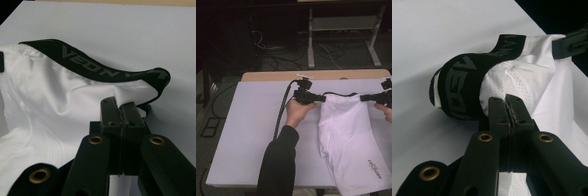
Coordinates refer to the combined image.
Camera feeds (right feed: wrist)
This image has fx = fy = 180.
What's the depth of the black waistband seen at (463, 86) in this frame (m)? Maybe 0.13 metres.
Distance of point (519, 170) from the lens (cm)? 8 centimetres from the camera.
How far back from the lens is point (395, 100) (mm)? Approximately 169 millimetres.
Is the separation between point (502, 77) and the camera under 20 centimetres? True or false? true
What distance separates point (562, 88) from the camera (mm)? Its depth is about 211 millimetres.
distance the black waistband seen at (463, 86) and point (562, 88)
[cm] It's about 13 centimetres.
